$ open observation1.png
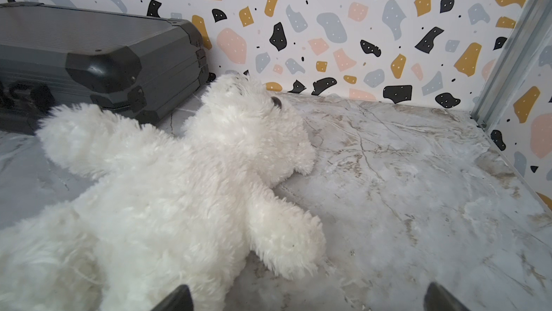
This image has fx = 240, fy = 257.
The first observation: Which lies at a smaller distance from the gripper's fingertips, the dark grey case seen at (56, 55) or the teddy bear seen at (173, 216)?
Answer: the teddy bear
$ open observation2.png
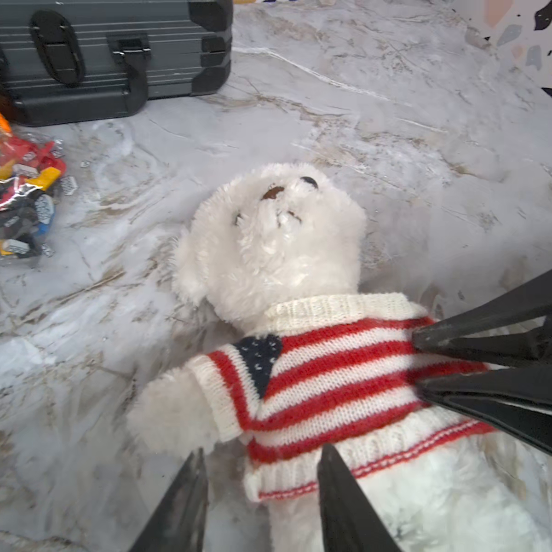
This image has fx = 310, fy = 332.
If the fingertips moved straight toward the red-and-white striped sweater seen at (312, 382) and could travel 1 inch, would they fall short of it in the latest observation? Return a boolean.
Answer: true
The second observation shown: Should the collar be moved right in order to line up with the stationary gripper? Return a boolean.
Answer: false
